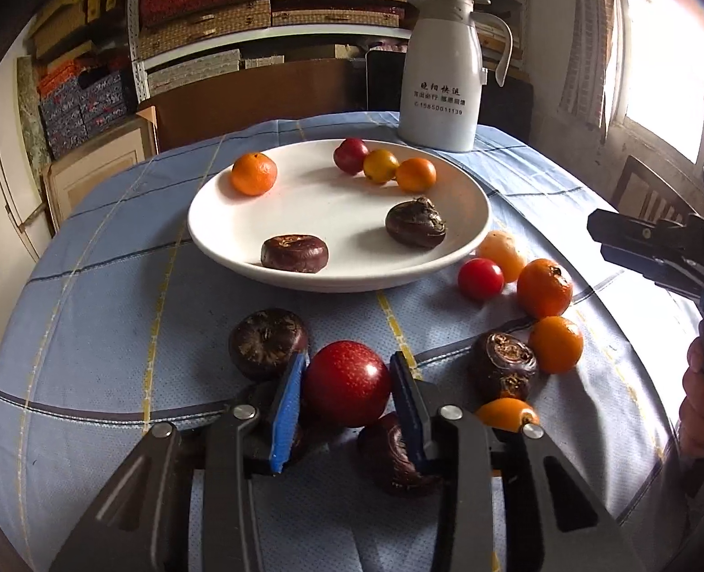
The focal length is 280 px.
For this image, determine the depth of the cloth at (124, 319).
16.1 cm
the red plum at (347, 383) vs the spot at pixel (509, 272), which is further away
the spot at pixel (509, 272)
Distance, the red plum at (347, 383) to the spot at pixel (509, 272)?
14.5 cm
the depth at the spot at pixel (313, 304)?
17.6 cm
